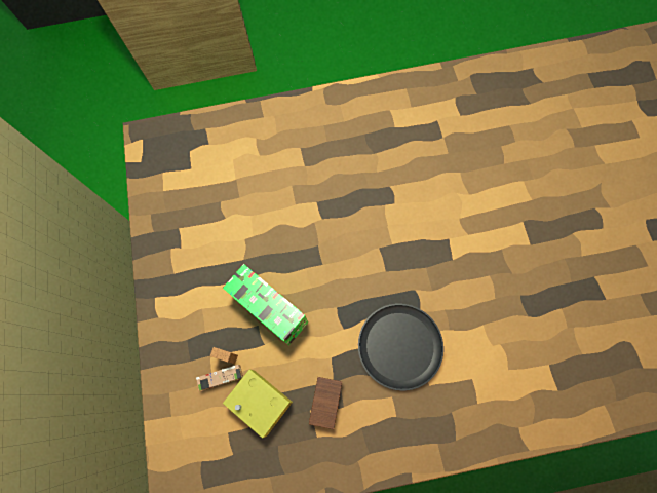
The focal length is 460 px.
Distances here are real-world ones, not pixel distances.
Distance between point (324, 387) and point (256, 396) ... 14.3cm
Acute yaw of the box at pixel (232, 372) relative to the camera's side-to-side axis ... 17°
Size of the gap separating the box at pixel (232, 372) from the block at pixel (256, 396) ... 0.9cm
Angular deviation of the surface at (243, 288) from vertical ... 90°
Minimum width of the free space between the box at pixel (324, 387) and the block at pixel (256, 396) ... 4.5cm
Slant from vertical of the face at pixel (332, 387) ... 90°
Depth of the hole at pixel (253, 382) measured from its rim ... 0.5cm
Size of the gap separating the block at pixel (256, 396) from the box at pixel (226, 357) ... 4.3cm
